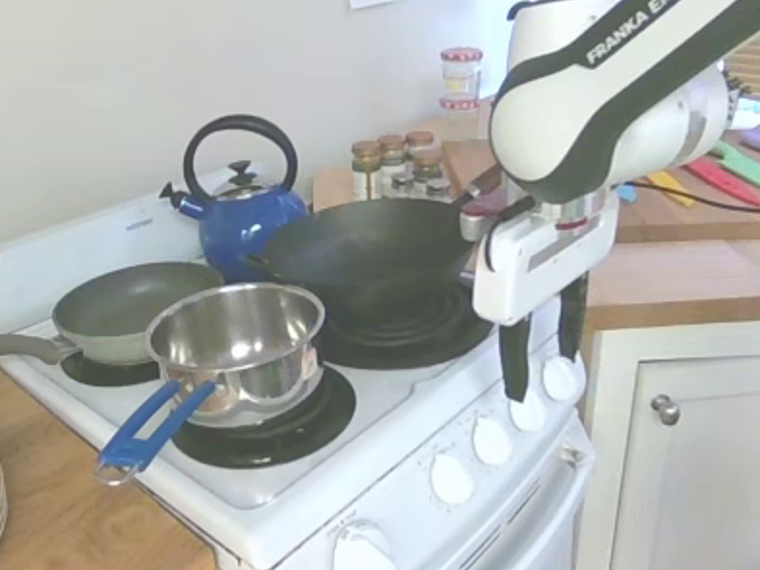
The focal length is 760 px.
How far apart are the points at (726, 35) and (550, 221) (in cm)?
26.1
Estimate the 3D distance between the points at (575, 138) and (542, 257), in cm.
19.2
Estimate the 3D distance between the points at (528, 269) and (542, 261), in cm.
2.2
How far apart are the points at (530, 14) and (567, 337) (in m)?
0.325
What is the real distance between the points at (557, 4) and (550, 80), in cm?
12.9
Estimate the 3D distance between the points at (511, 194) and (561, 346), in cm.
19.7
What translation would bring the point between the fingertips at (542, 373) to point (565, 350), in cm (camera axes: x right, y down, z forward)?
3.0, -1.9, 2.2
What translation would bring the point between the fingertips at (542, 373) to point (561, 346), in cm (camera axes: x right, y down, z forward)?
2.7, -2.2, 2.4
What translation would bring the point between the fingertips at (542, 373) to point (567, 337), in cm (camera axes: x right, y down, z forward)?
3.0, -3.3, 1.5
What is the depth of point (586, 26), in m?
0.578
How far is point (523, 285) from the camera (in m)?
0.630
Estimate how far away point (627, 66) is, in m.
0.446
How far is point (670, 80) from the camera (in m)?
0.431
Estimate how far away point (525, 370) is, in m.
0.682
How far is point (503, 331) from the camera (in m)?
0.678
